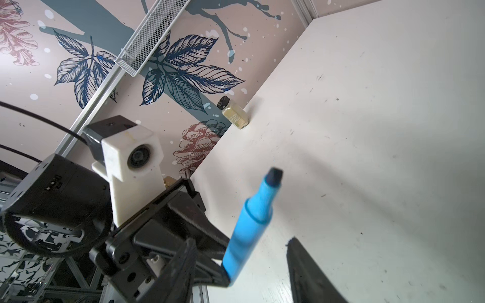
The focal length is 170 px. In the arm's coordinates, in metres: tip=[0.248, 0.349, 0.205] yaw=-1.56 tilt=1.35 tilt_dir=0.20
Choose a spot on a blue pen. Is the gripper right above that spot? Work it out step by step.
Blue pen: pixel (256, 212)
Spot straight below the gripper: (240, 246)
Offset right in the image ≈ 0.024 m
Offset up in the image ≈ 0.004 m
Image right, in the arm's axes = (cos(yaw), sin(yaw)) = (cos(-1.56), sin(-1.56)) = (0.011, -1.000)
Image up, in the arm's axes = (-sin(yaw), cos(yaw)) = (1.000, 0.011)
Move = offset right × image right + offset up × image up = 0.024 × (0.011, -1.000) + 0.004 × (1.000, 0.011) = (0.004, -0.024) m
Goal = tip + move = (0.248, 0.349) + (0.004, -0.024) = (0.252, 0.325) m
Distance to move = √(0.004² + (-0.024)²) = 0.024 m
Lined up (within 0.02 m)? 0.024 ≥ 0.02, so no
